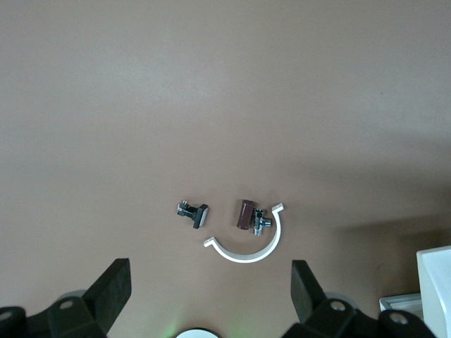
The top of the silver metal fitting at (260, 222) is 2 cm above the tabletop.
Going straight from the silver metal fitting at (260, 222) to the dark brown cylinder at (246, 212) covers 4 cm.
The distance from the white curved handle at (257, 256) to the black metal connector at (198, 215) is 17 cm.
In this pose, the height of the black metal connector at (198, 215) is 3 cm.
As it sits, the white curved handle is 2 cm tall.
